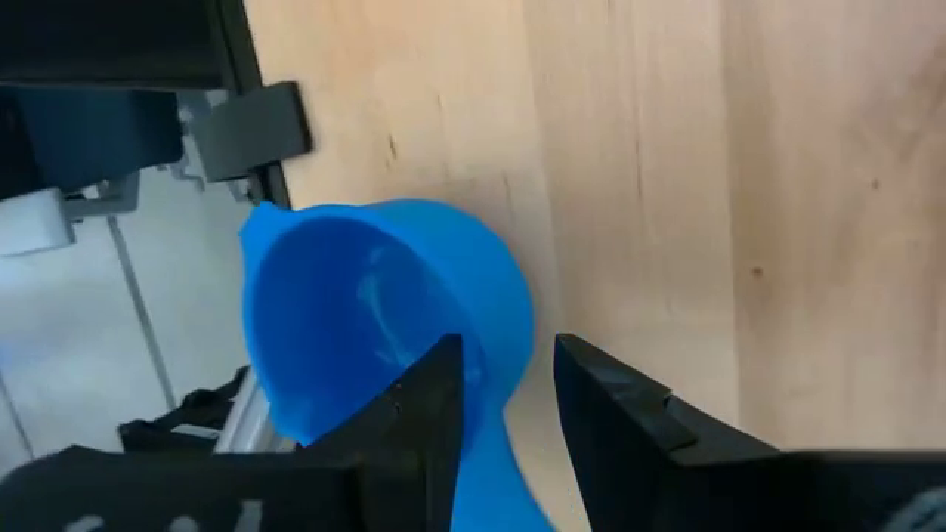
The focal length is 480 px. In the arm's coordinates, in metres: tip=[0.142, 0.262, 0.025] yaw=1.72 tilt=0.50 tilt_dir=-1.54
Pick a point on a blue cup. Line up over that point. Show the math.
Blue cup: at (383, 319)
Spot straight below the gripper: (570, 295)
Error right in the image ≈ -0.062 m
Error up in the image ≈ -0.017 m
Image right, in the arm's axes = (cos(yaw), sin(yaw)) = (cos(1.72), sin(1.72)) = (-0.149, 0.989)
Image up, in the arm's axes = (-sin(yaw), cos(yaw)) = (-0.989, -0.149)
Move = error right * image right + error up * image up = -0.062 * (-0.149, 0.989) + (-0.017) * (-0.989, -0.149) = (0.026, -0.059) m
New position = tip + move = (0.142, 0.262) + (0.026, -0.059) = (0.168, 0.203) m
Length of the move = sqrt(0.026^2 + (-0.059)^2) = 0.064 m
Lined up already (within 0.02 m)? 0.064 >= 0.02, so no
